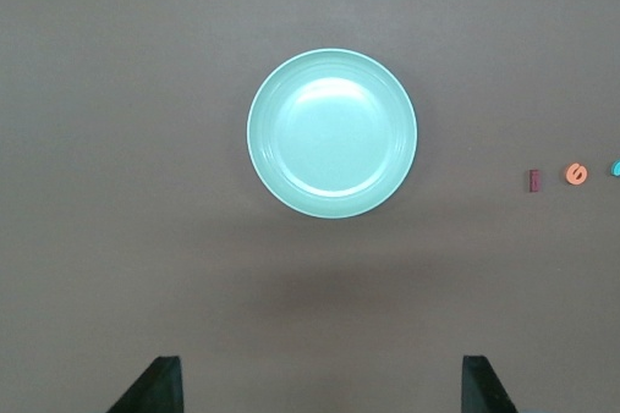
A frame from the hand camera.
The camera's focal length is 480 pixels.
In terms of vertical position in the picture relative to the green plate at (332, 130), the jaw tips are further down.
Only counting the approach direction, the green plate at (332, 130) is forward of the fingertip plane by 0.42 metres.
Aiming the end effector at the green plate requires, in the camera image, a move up.
